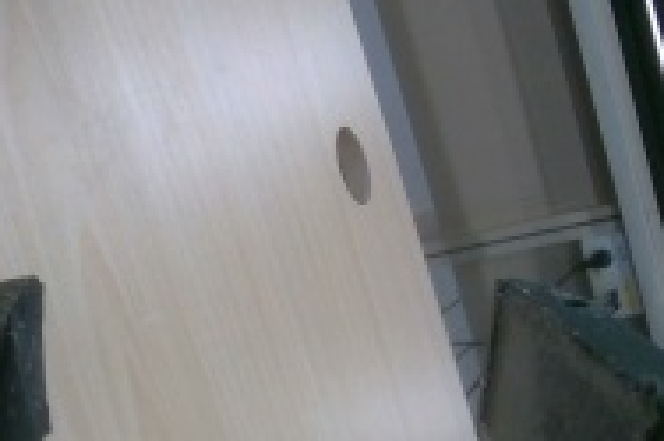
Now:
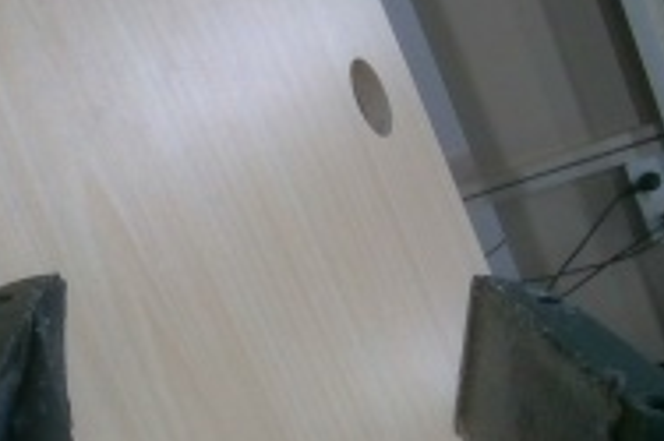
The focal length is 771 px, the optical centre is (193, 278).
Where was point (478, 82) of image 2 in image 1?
[448, 145]
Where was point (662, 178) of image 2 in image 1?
[613, 256]
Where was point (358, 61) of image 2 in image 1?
[344, 130]
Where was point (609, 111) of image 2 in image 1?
[569, 187]
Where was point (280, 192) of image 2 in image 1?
[261, 253]
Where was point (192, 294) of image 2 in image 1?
[171, 350]
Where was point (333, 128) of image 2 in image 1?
[316, 193]
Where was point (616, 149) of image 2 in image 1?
[573, 225]
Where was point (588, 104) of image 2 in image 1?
[550, 177]
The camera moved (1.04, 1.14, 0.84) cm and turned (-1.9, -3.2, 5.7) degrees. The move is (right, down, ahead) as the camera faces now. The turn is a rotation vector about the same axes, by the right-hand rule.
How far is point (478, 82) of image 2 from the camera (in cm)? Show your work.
Same point in image 1: (448, 145)
Lens distortion: small
Corrected for the turn = (448, 145) rotated by (1.9, 3.2, -5.7) degrees = (482, 88)
Shift in y = 88 − 82 = 6 px, too small to triangulate
Estimated depth ≈ 183.1 cm
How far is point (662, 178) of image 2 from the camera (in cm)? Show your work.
Same point in image 1: (613, 256)
Lens distortion: small
Corrected for the turn = (613, 256) rotated by (1.9, 3.2, -5.7) degrees = (666, 184)
Shift in y = 184 − 178 = 6 px, too small to triangulate
Estimated depth ≈ 167.7 cm
